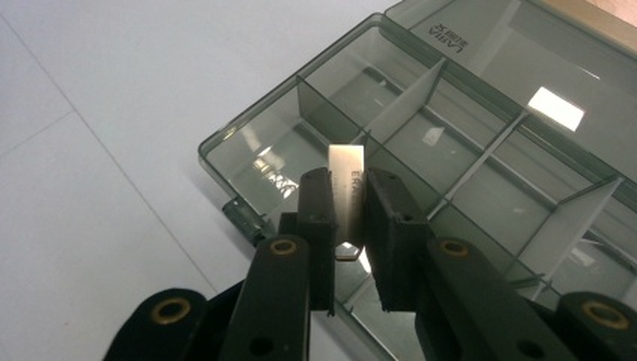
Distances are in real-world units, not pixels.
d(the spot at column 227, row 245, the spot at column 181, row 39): 15.7 cm
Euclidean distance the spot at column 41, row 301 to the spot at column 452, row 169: 23.3 cm
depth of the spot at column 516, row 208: 18.1 cm
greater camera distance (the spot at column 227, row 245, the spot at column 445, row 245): the spot at column 227, row 245
